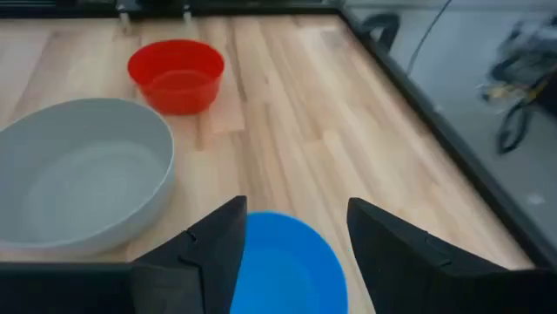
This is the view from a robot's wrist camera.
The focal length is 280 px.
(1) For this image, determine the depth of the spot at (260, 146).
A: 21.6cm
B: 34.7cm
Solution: B
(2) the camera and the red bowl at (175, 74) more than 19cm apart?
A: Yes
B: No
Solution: A
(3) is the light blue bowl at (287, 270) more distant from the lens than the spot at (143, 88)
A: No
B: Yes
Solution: A
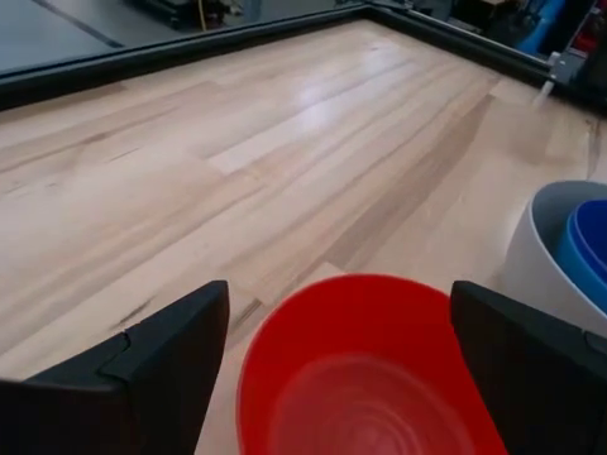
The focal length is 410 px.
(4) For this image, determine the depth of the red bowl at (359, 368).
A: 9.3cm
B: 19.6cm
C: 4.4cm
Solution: B
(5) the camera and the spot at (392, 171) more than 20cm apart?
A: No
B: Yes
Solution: B
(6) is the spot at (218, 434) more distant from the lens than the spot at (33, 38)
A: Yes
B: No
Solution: B
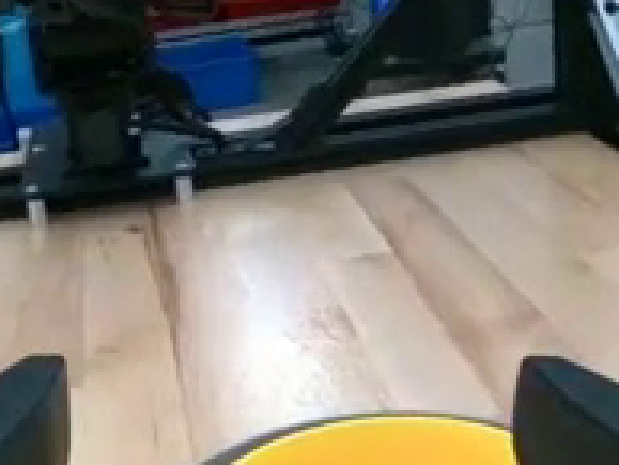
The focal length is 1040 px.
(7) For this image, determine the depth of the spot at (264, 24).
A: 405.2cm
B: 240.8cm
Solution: A
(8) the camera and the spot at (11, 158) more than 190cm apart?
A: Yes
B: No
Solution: B
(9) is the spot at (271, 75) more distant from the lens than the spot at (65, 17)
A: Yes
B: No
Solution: A
